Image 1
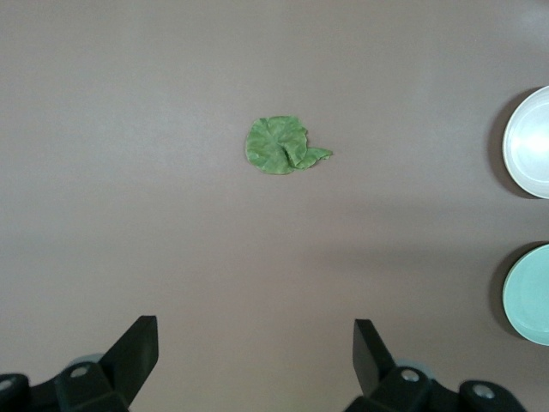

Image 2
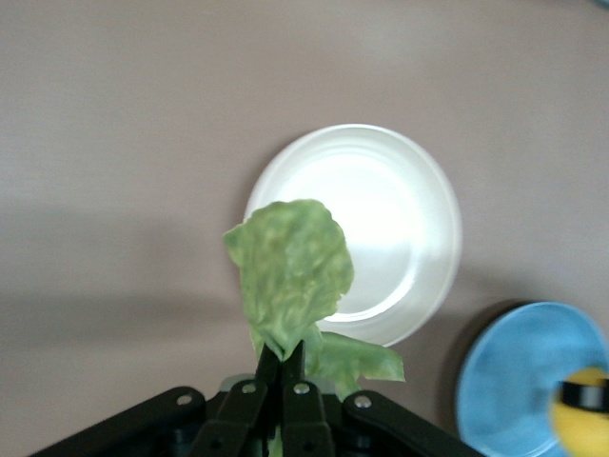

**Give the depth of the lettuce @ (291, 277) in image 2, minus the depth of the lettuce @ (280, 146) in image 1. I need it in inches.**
-17.6

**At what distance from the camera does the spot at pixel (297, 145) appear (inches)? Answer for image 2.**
11.9

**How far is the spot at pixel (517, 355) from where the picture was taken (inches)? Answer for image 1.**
25.1

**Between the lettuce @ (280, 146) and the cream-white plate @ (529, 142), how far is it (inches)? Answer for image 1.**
17.4

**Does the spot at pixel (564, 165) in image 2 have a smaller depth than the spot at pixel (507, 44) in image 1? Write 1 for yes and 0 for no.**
1

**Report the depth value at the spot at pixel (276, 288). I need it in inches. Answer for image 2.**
5.7

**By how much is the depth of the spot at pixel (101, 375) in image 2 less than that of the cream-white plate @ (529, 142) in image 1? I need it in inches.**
11.9

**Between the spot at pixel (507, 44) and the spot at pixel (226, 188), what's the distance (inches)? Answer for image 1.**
21.8

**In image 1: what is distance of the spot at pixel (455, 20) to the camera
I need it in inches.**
22.4

